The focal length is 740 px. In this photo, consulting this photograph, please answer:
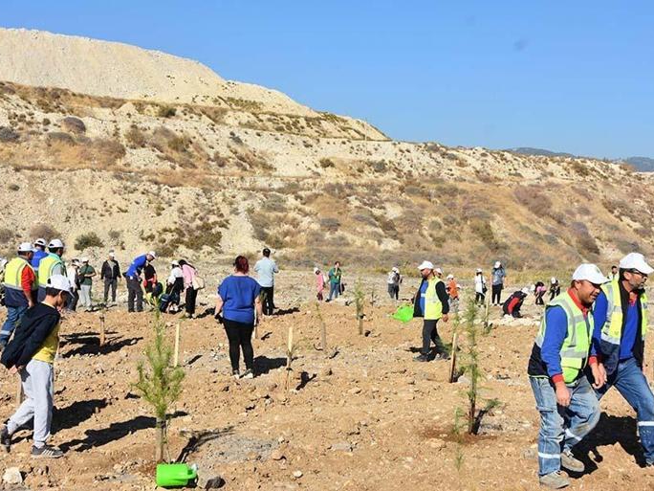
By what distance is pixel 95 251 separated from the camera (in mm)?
32839

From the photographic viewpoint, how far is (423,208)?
46.7 m

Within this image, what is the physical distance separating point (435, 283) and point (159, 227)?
27.7 metres

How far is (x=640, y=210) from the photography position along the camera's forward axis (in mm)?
57003

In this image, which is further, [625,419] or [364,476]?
[625,419]

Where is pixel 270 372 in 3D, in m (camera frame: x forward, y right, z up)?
(10.28, -0.80, -1.78)

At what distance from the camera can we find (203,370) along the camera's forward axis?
10.5m

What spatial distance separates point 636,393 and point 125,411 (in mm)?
5349

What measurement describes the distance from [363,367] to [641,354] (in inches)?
213

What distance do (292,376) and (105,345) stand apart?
13.2ft

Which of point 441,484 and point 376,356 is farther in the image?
point 376,356

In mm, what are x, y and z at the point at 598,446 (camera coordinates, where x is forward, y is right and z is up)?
(6829, 2510, -1859)

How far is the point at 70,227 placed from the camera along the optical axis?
34734 millimetres

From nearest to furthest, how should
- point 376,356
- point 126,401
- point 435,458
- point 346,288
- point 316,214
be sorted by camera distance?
point 435,458 → point 126,401 → point 376,356 → point 346,288 → point 316,214

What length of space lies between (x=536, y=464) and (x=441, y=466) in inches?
32.0

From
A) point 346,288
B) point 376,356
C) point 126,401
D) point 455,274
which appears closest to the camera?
point 126,401

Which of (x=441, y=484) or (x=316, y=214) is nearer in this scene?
(x=441, y=484)

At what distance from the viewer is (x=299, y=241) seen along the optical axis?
39.2 meters

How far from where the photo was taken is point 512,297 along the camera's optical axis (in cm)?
1875

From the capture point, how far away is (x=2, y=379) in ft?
32.5

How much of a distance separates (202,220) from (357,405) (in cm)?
3054

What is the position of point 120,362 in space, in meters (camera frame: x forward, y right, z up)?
(11.10, -3.12, -1.76)

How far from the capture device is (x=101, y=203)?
3708 cm
